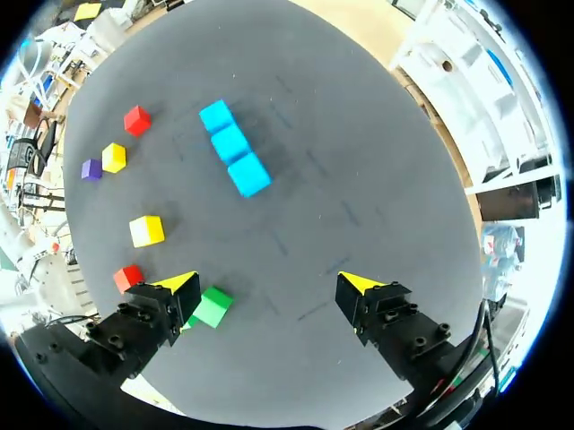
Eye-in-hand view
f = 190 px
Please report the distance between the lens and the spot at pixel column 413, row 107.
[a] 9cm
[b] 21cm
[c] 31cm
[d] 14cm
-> [b] 21cm
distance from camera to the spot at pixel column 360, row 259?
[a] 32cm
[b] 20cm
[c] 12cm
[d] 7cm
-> [b] 20cm
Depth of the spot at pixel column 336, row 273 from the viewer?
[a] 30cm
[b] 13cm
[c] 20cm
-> [c] 20cm
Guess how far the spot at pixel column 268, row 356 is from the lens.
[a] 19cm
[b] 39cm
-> [a] 19cm
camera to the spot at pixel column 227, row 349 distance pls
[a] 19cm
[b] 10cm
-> [a] 19cm
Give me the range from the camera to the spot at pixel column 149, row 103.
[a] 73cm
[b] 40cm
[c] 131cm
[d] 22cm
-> [d] 22cm
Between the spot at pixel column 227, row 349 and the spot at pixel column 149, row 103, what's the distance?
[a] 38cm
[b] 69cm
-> [a] 38cm
